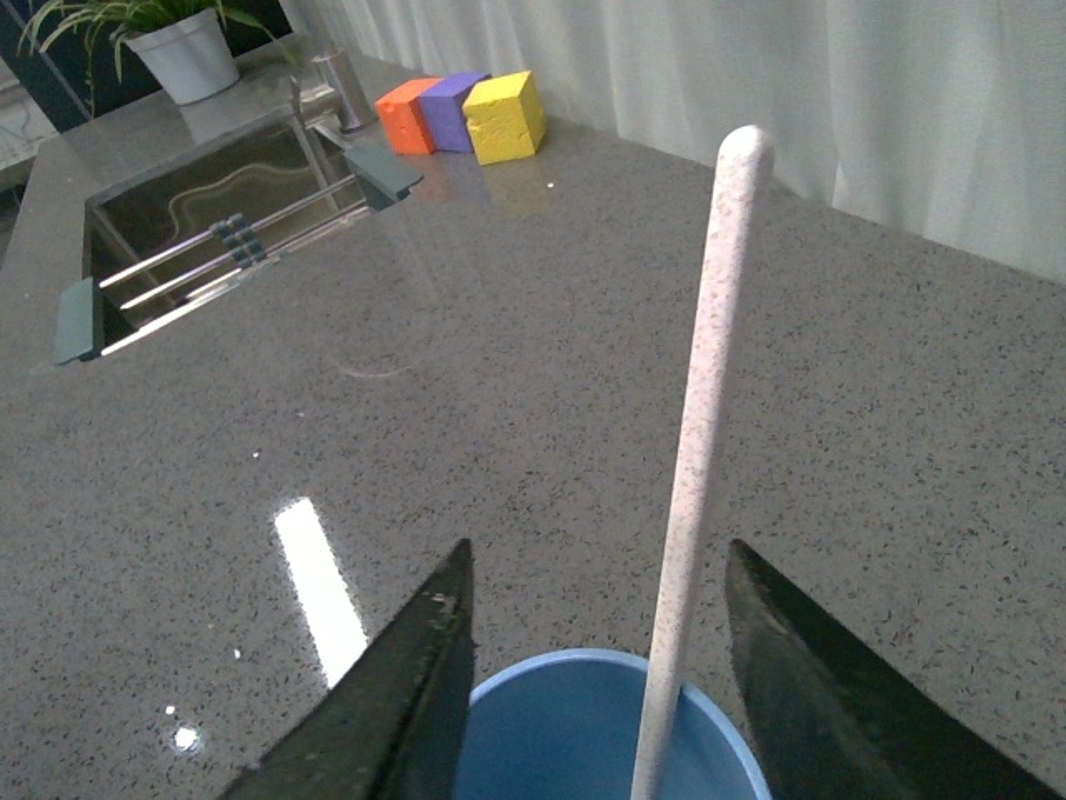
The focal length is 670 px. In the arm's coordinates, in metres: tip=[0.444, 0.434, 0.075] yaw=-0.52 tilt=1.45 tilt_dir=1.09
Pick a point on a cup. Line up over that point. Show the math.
Cup: pixel (560, 732)
Where the gripper would land: (646, 741)
Gap right in the image ≈ -0.024 m
Gap up in the image ≈ 0.018 m
Image right, in the arm's axes = (cos(yaw), sin(yaw)) = (cos(-0.52), sin(-0.52)) = (0.868, -0.497)
Image up, in the arm's axes = (-sin(yaw), cos(yaw)) = (0.497, 0.868)
Move = gap right × image right + gap up × image up = -0.024 × (0.868, -0.497) + 0.018 × (0.497, 0.868) = (-0.012, 0.028) m
New position = tip + move = (0.444, 0.434) + (-0.012, 0.028) = (0.432, 0.462) m
Distance to move = √((-0.012)² + 0.028²) = 0.030 m
Lined up before the move (within 0.02 m)? 0.030 ≥ 0.02, so no
